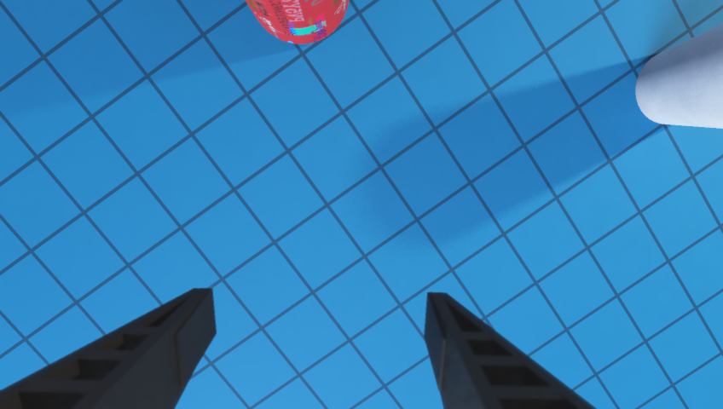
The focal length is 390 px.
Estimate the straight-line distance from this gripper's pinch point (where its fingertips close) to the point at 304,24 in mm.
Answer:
171

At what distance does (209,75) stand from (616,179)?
30.2cm

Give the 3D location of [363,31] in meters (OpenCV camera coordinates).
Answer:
(0.001, -0.118, 0.263)

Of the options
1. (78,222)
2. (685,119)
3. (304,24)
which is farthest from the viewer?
(78,222)

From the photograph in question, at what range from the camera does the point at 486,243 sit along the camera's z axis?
0.288 meters

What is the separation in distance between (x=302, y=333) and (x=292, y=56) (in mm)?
200

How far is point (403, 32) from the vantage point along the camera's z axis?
265 millimetres

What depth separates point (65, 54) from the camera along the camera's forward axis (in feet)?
0.837

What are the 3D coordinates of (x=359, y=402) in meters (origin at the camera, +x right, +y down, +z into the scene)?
(-0.002, 0.154, 0.301)

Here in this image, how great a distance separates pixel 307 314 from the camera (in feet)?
0.947

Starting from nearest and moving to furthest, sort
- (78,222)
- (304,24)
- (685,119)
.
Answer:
(304,24) < (685,119) < (78,222)

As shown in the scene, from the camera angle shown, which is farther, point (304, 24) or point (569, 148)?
point (569, 148)

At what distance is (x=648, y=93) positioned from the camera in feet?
0.871

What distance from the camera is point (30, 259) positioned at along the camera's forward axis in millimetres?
272

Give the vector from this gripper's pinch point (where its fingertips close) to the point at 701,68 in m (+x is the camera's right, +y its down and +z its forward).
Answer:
(0.206, -0.110, 0.105)

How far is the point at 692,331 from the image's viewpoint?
308 millimetres

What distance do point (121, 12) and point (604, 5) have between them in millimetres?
327

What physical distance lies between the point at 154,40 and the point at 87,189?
0.112 m

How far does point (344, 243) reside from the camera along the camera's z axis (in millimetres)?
283

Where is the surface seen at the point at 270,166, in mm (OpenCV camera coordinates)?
(-64, -27, 272)

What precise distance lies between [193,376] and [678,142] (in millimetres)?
401

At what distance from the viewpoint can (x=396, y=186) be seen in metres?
0.279

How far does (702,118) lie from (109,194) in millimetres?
387

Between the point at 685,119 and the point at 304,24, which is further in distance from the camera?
the point at 685,119

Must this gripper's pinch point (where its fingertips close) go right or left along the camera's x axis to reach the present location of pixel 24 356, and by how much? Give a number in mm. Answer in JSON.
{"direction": "left", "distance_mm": 234}
